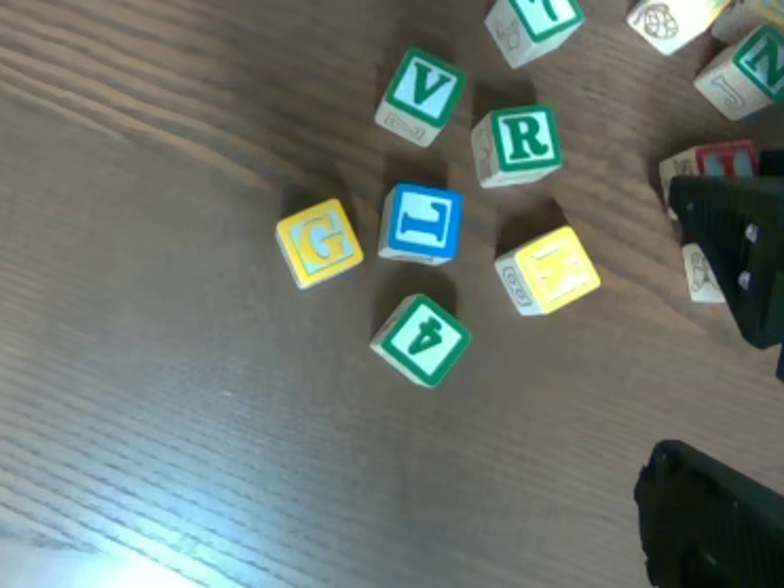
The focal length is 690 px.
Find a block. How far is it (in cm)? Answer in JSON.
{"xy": [421, 341], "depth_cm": 29.5}
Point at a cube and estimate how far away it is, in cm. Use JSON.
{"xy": [320, 242], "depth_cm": 29.9}
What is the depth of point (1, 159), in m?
0.328
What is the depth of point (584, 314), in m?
0.331
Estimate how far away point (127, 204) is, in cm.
32.8
